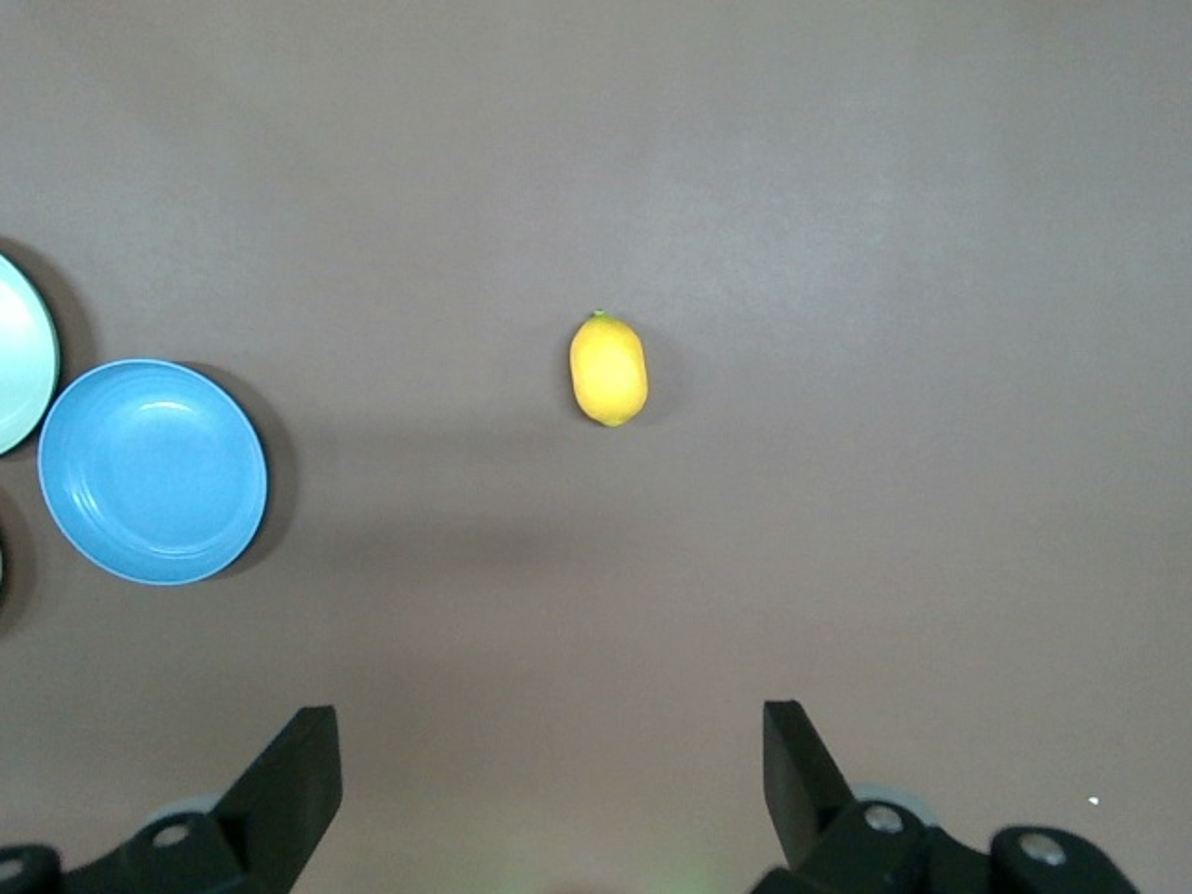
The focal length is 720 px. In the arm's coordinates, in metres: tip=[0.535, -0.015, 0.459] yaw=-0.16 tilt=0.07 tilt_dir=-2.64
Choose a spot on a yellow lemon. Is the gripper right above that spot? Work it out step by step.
Yellow lemon: at (609, 382)
Going straight down, the gripper lands at: (610, 435)
Offset right in the picture ≈ 0.002 m
Offset up in the picture ≈ 0.049 m
Picture right, in the arm's axes = (cos(yaw), sin(yaw)) = (cos(-0.16), sin(-0.16)) = (0.987, -0.159)
Picture up, in the arm's axes = (-sin(yaw), cos(yaw)) = (0.159, 0.987)
Move = offset right · picture right + offset up · picture up = 0.002 · (0.987, -0.159) + 0.049 · (0.159, 0.987) = (0.010, 0.048) m
Target = tip + move = (0.535, -0.015) + (0.010, 0.048) = (0.545, 0.033) m
Distance to move = √(0.010² + 0.048²) = 0.049 m
Lined up (within 0.02 m)? 0.049 ≥ 0.02, so no
